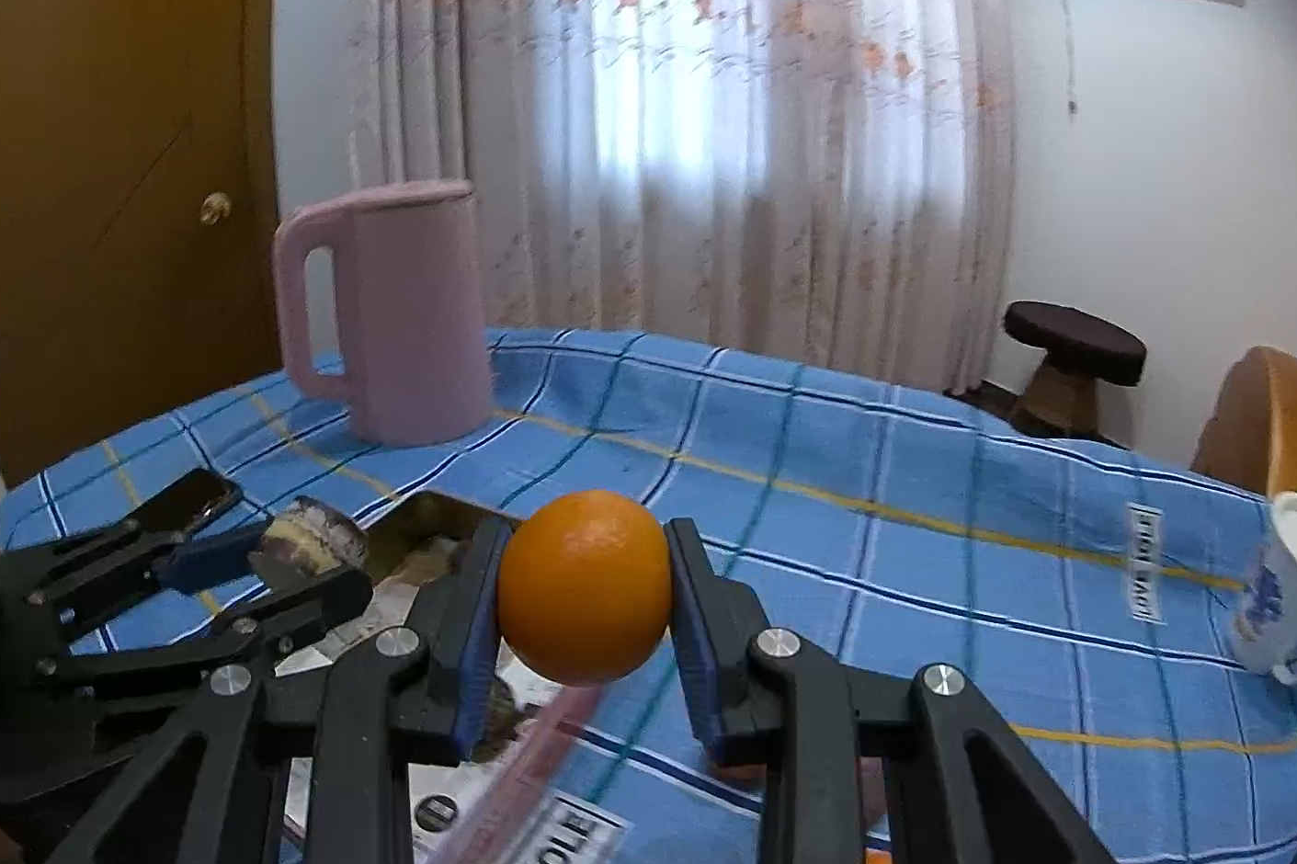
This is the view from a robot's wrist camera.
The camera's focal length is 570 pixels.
If held right in front of the wrist camera, which would block less of the view, the pink jug or the small orange seen at (586, 570)? Answer: The small orange
Lit by the same flash from equal distance, which of the small orange seen at (586, 570) or the pink jug would block less of the light? Answer: The small orange
Nudging the pink jug so it sits nearer the image's vertical centre line means moving it which way, right or left? Answer: Right
With equal real widths, which would appear wider in the image: the small orange seen at (586, 570) or the pink jug? Answer: The small orange
To push the pink jug off the farther of the photo's left and right edges, which side of it do I poke, left or right? Answer: Left
If you pan a magnifier upward starting at the photo's bottom edge, which of the small orange seen at (586, 570) or the pink jug does it pass over first? Answer: The small orange
